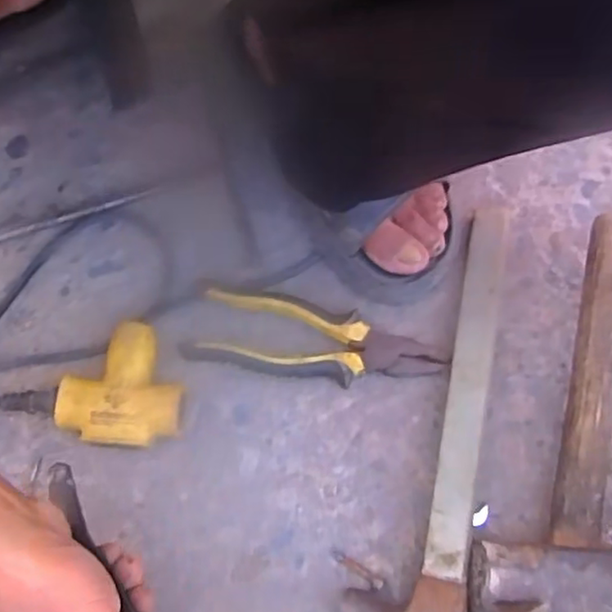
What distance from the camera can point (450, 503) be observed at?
43.1cm

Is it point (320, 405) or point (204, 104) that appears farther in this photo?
point (204, 104)

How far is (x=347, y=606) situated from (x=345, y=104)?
1.082ft

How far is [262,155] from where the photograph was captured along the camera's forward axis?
0.55 meters

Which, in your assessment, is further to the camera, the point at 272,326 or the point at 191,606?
the point at 272,326

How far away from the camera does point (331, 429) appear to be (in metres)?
0.48

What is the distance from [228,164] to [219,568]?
31.8cm

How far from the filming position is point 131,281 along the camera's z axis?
0.51 m

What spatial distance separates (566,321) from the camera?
521 mm

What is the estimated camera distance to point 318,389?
0.49 metres

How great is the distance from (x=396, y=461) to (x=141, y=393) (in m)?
0.19

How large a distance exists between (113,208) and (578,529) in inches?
16.56

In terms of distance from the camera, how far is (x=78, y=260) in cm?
51.2

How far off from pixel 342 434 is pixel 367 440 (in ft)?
0.06

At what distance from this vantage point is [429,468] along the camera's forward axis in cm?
47.9

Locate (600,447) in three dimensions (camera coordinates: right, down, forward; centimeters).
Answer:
(20.2, 9.8, 44.3)

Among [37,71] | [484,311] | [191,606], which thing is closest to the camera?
[191,606]

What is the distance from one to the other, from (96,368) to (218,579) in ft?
0.58

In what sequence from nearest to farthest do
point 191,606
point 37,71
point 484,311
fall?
point 191,606 → point 484,311 → point 37,71

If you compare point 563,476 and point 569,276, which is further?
point 569,276

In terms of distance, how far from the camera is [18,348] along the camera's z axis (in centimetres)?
48.8

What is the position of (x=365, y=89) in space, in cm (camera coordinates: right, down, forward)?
(3.7, -13.5, 41.5)

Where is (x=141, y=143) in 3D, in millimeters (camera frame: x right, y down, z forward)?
(-139, -136, 553)
